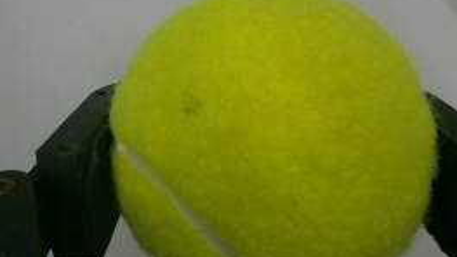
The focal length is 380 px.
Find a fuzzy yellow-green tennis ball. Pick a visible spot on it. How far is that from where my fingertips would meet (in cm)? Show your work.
Where the fingertips would meet: pixel (256, 106), depth ≈ 11.2 cm
Fuzzy yellow-green tennis ball: pixel (275, 160), depth ≈ 5.9 cm
Forward = object depth - fingertip depth = 5.9 - 11.2 = -5.3 cm
Right of the fingertips ≈ -0.1 cm
Down from the fingertips ≈ 0.5 cm
Straight-line distance = √(forward² + right² + down²) = √((-5.3)² + (-0.1)² + 0.5²) = 5.3 cm
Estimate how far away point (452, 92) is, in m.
0.157
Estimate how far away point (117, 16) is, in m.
0.168
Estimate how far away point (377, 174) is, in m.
0.061
